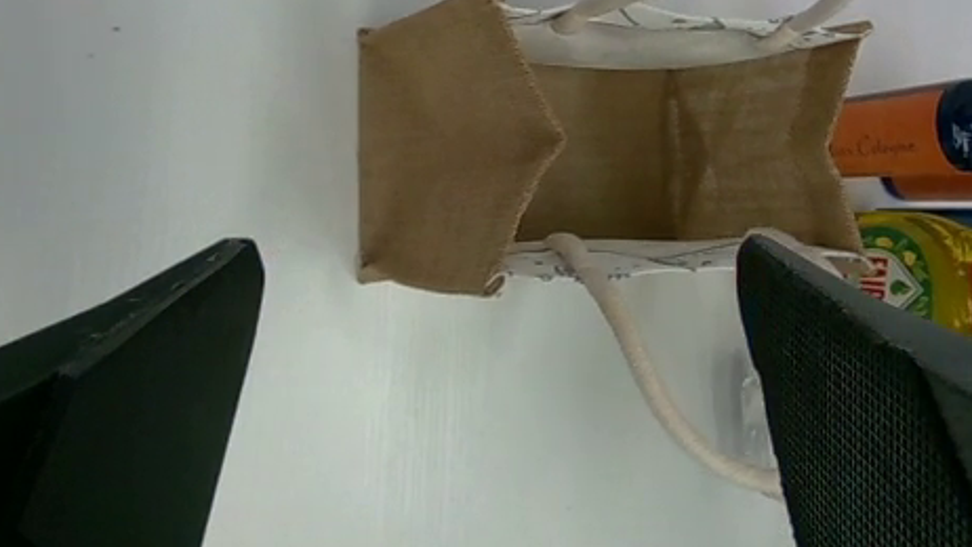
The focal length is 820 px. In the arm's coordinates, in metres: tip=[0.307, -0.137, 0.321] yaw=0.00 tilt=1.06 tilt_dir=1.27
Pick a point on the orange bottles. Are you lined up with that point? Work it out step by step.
Orange bottles: at (907, 127)
Going straight down, the gripper lands at: (226, 250)
Error right in the image ≈ 0.375 m
Error up in the image ≈ 0.072 m
Image right, in the arm's axes = (cos(yaw), sin(yaw)) = (cos(0.00), sin(0.00)) = (1.000, 0.000)
Image up, in the arm's axes = (-sin(yaw), cos(yaw)) = (0.000, 1.000)
Move = error right * image right + error up * image up = 0.375 * (1.000, 0.000) + 0.072 * (0.000, 1.000) = (0.375, 0.072) m
Target = tip + move = (0.307, -0.137) + (0.375, 0.072) = (0.682, -0.065) m
Length of the move = sqrt(0.375^2 + 0.072^2) = 0.382 m
Lined up (within 0.02 m)? 0.382 >= 0.02, so no
